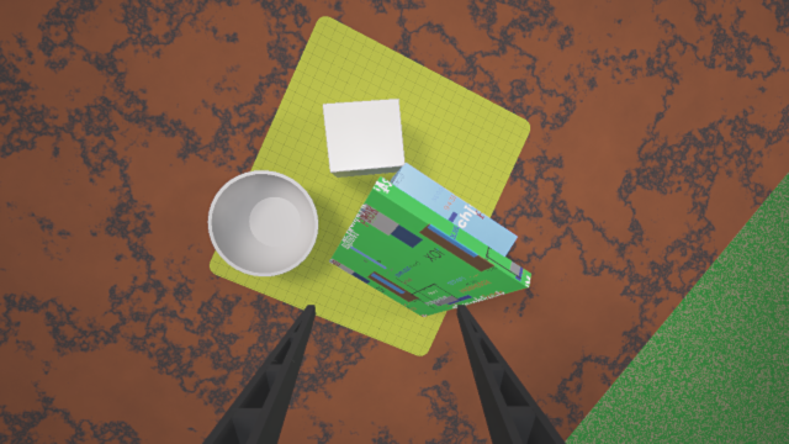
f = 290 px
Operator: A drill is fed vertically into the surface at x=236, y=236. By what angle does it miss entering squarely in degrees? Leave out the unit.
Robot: 52
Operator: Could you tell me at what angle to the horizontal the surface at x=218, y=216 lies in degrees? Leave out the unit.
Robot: 72
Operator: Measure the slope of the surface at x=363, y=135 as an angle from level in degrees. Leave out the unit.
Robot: 0
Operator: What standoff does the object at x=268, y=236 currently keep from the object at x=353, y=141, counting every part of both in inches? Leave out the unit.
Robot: 1.2
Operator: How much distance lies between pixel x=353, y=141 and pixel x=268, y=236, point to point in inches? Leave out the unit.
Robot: 5.4
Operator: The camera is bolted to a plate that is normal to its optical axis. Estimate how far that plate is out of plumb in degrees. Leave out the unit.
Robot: 84
